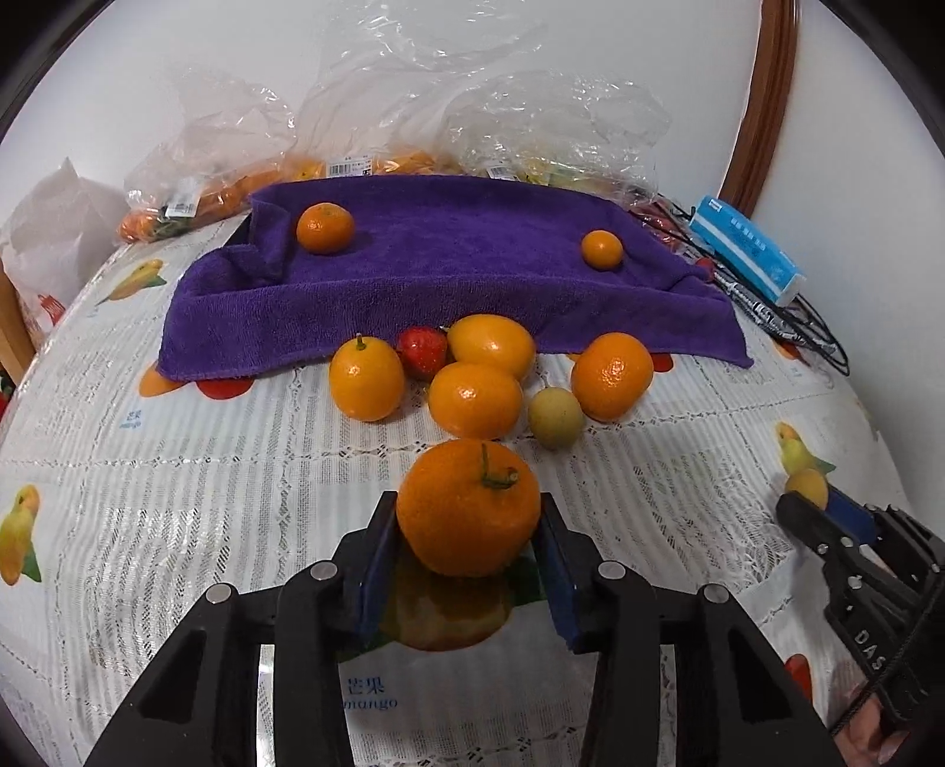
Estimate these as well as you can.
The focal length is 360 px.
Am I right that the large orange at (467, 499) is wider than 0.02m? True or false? True.
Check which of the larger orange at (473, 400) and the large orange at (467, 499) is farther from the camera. The larger orange.
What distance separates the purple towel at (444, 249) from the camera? 25.0cm.
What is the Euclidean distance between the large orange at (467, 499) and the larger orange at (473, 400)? 5.1cm.
